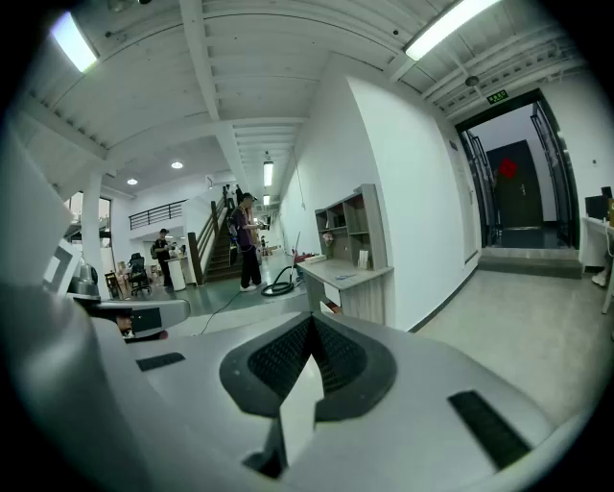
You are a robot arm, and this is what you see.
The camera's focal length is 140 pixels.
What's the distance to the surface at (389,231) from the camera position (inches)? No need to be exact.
36 in
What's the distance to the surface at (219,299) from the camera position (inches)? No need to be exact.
79 in
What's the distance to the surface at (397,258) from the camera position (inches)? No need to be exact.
37 in
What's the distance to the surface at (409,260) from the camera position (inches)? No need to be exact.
39 in
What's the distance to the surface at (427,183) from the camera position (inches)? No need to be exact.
42 in
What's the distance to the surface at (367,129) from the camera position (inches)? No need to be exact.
35 in
